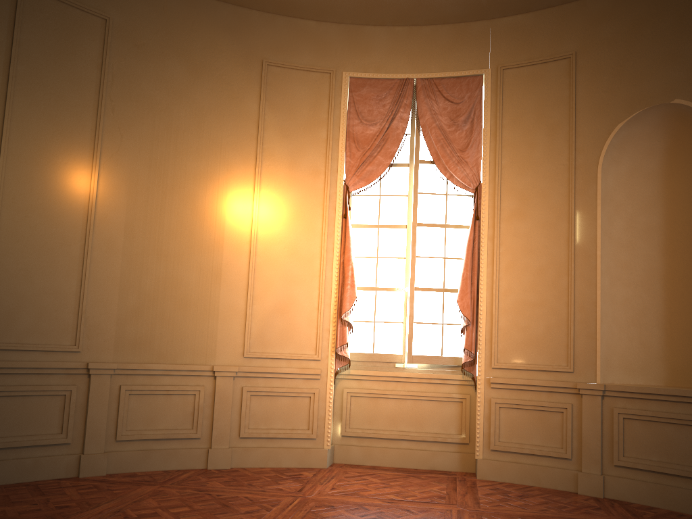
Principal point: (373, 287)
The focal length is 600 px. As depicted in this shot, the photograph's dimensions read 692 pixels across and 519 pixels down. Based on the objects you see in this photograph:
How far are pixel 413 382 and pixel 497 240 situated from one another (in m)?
1.54

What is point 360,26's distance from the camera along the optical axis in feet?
19.4

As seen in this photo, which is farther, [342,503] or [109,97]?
[109,97]

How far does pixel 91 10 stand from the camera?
4.94 meters

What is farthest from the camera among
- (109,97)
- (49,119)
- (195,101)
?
(195,101)

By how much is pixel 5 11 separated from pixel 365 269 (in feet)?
11.7

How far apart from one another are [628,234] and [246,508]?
149 inches

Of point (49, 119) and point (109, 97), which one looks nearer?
point (49, 119)

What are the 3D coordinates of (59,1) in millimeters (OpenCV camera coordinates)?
(-2508, -2282, 4778)

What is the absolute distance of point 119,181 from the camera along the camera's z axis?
5025 mm

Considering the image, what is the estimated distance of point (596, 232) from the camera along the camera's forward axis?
5035 millimetres

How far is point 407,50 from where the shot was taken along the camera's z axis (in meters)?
5.86

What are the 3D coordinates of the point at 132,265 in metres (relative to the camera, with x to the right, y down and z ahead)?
(-2.03, -0.18, 5.05)

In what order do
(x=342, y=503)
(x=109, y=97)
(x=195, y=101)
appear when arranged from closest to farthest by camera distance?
(x=342, y=503) < (x=109, y=97) < (x=195, y=101)

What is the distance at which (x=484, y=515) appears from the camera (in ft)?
13.3

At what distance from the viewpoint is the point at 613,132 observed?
504cm

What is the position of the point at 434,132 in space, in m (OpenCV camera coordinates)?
(0.58, -1.47, 5.71)

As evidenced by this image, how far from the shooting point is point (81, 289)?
15.7 feet

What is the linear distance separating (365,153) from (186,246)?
186cm

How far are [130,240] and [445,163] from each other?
9.50 ft

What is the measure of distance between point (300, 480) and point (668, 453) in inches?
113

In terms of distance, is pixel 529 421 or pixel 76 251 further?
pixel 529 421

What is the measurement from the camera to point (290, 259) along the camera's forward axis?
5.60 metres
